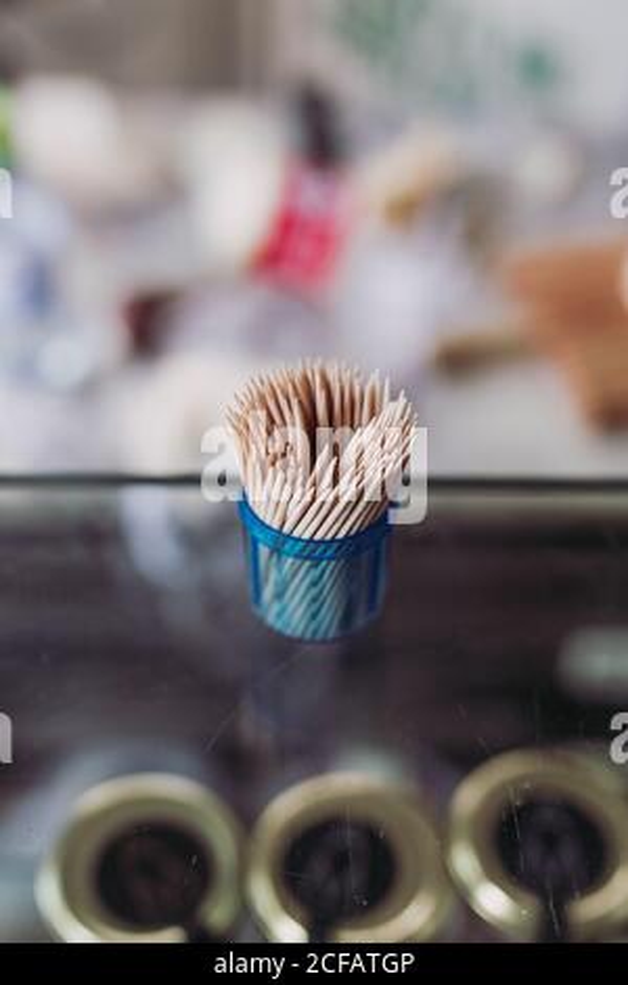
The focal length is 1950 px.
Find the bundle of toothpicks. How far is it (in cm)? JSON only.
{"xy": [319, 491], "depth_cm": 45.6}
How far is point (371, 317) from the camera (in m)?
0.68
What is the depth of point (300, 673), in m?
0.51
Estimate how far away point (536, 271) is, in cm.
70.8
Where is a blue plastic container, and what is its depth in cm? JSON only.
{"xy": [315, 579], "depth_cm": 48.1}
